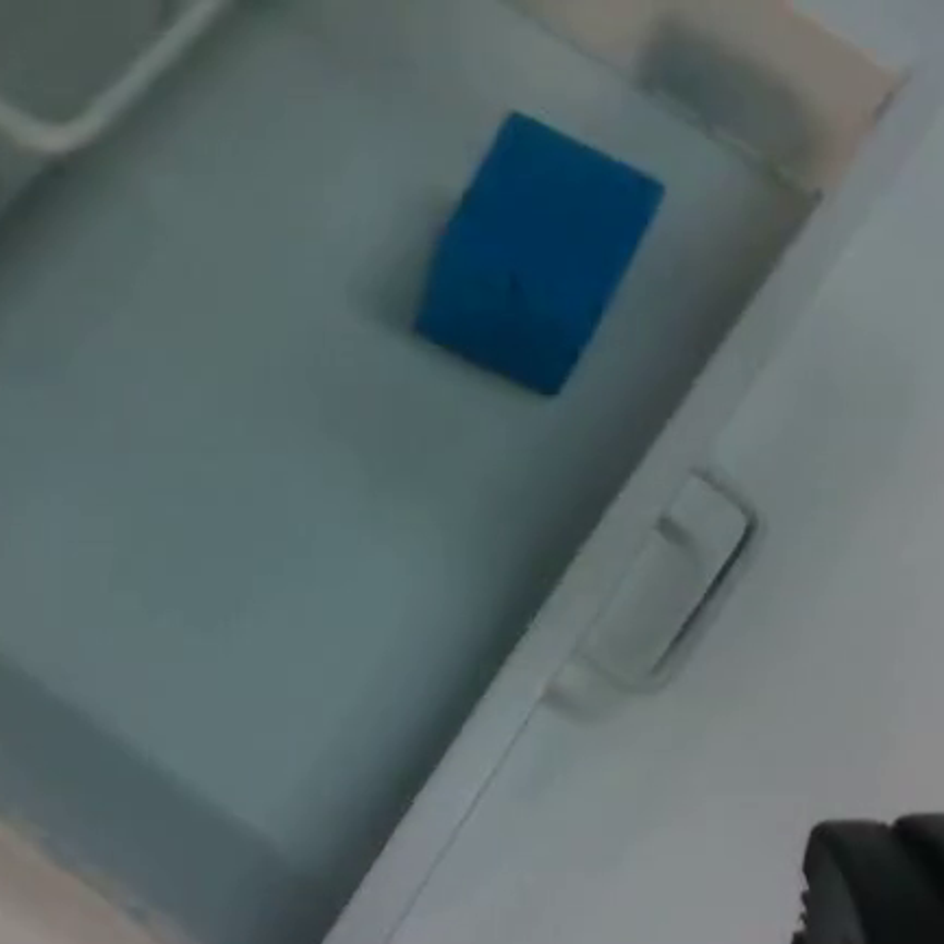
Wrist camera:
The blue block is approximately 5 centimetres in width.
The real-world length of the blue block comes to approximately 7 centimetres.
